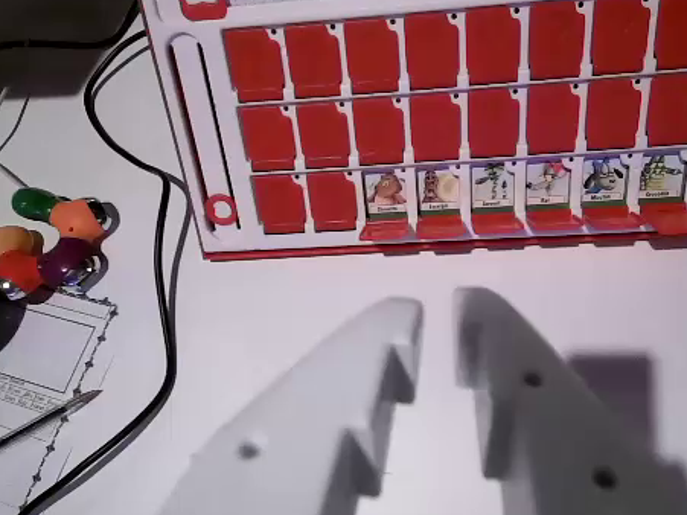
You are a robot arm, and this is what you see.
### Say which is nearer to the lens: the thin pen at pixel x=9, y=438 or the red-and-white game board at pixel x=474, y=87. Answer in a sentence.
Looking at the thin pen at pixel x=9, y=438 and the red-and-white game board at pixel x=474, y=87, the camera sits closer to the red-and-white game board.

### Say which is nearer to the lens: the spot at pixel x=639, y=334 or the spot at pixel x=297, y=273. Answer in a sentence.
Looking at the spot at pixel x=639, y=334 and the spot at pixel x=297, y=273, the camera sits closer to the spot at pixel x=639, y=334.

### From the camera's point of view, is the spot at pixel x=300, y=175 more than 10 cm away?
Yes

### What's the camera depth reading for the spot at pixel x=46, y=462? (Unit: cm) Answer in a sentence.
Looking through the camera, the spot at pixel x=46, y=462 is about 31.9 cm away.

### Camera distance of the spot at pixel x=521, y=183? (Unit: cm) Answer in a sentence.
Measured from the camera, the spot at pixel x=521, y=183 is 29.6 cm away.

### How far into the scene is the spot at pixel x=198, y=197, counting from the camera? (Unit: cm) Answer in a sentence.
The estimated depth of the spot at pixel x=198, y=197 from the camera is 32.2 cm.

